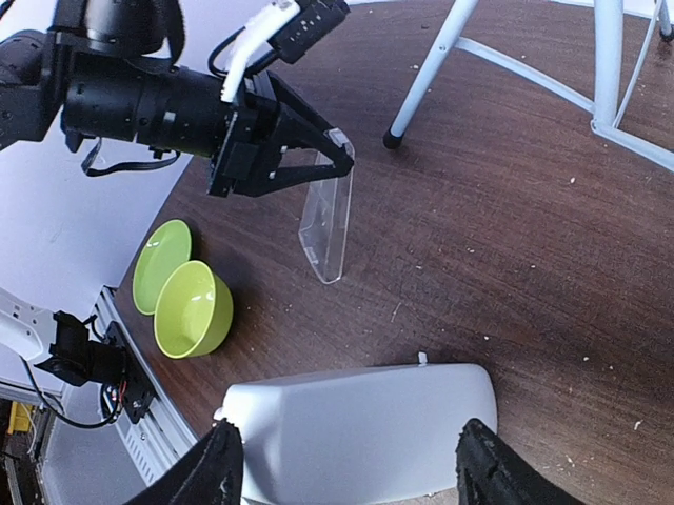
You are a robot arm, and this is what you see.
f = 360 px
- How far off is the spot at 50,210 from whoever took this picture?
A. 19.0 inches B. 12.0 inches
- A
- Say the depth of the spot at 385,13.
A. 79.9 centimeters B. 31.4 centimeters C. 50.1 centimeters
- C
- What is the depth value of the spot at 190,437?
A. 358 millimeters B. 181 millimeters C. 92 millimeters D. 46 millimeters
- A
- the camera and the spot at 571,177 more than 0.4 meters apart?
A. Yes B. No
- B
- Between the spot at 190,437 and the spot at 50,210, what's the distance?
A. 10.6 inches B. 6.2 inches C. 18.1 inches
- C
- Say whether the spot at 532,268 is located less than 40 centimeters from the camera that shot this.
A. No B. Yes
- B
